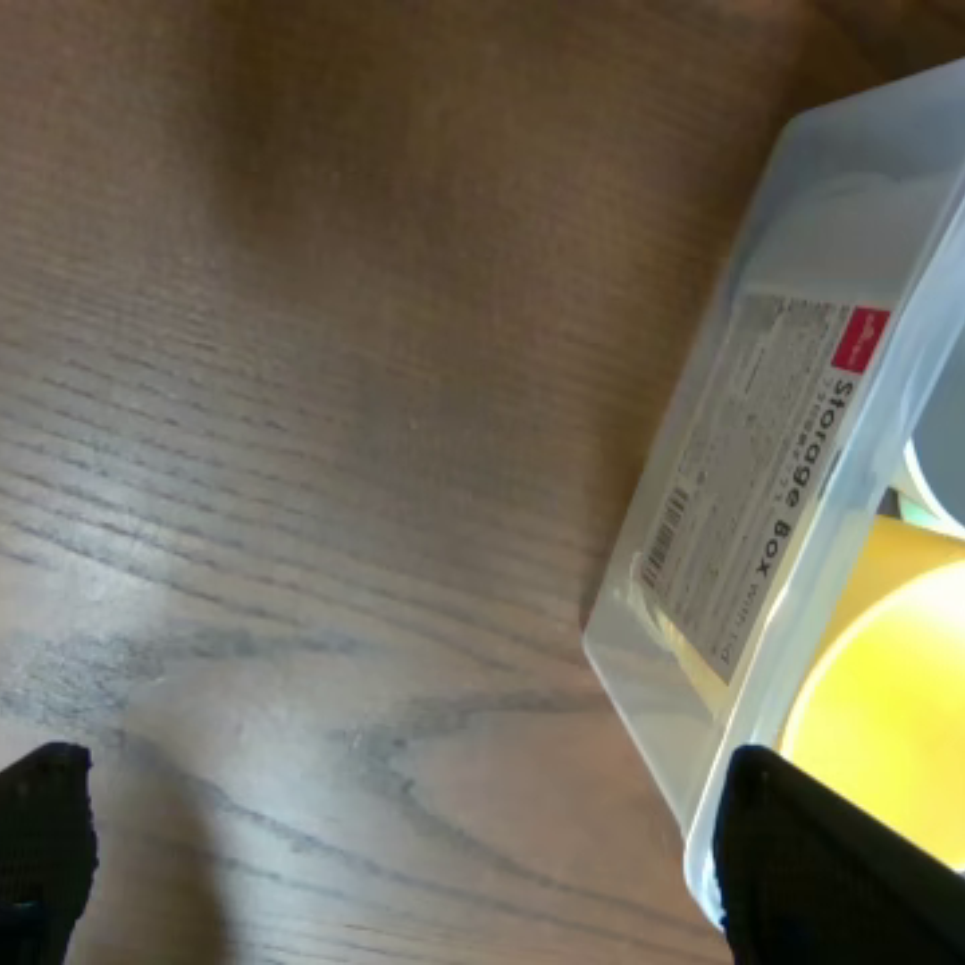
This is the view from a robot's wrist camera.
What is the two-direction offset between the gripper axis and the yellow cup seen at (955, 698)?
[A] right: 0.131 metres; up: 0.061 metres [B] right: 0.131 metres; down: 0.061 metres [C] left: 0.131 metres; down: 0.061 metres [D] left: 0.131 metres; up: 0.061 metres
[B] right: 0.131 metres; down: 0.061 metres
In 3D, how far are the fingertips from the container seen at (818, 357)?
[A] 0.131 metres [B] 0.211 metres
[A] 0.131 metres
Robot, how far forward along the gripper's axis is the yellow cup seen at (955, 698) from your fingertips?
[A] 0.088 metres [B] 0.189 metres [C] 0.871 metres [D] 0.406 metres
[A] 0.088 metres
